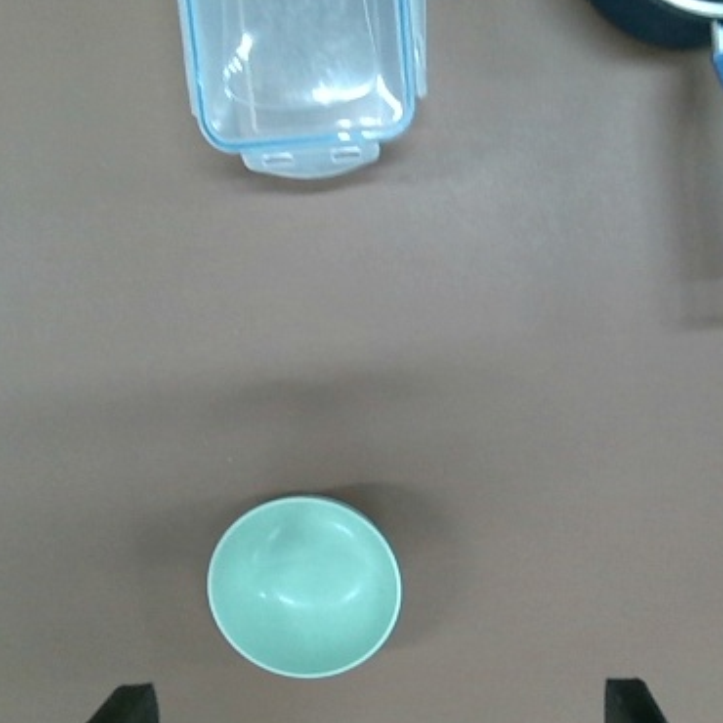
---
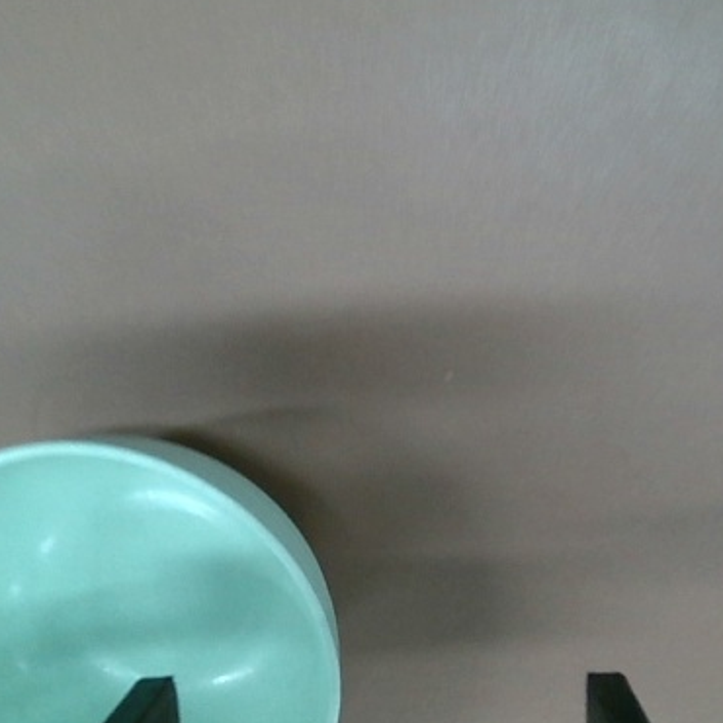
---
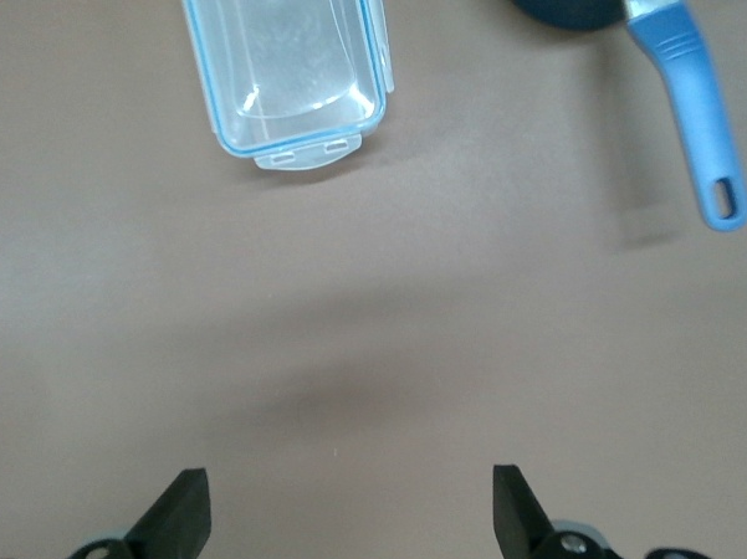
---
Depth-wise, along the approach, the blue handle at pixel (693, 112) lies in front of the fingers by 16.4 cm.
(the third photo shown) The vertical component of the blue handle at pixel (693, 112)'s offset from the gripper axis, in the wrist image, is 16.4 cm up.
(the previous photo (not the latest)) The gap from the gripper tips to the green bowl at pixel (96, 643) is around 14.4 cm.
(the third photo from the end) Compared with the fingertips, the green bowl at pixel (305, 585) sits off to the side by 8.2 cm to the left.
